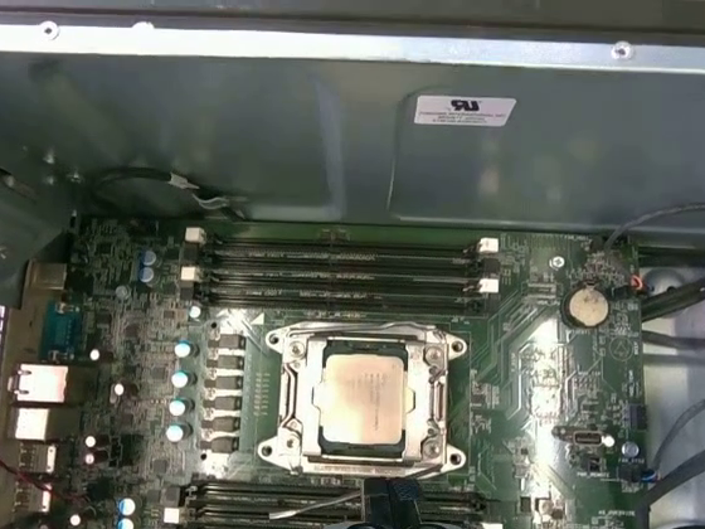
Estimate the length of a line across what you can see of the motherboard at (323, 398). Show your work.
True size ≈ 29.2 cm
Edges: (80, 411), (641, 381)
Size in the image = sqrt((641 - 80)^2 + (411 - 381)^2) = 562 px
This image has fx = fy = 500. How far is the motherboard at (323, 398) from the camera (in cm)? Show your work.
Distance = focal length * true size / size in the image = 500 * 29.2 / 562 = 26.0 cm
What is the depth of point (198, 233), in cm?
25.1
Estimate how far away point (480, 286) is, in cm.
24.9
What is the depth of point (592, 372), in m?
0.258
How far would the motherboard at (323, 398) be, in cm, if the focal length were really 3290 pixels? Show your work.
Distance = focal length * true size / size in the image = 3290 * 29.2 / 562 = 170.9 cm
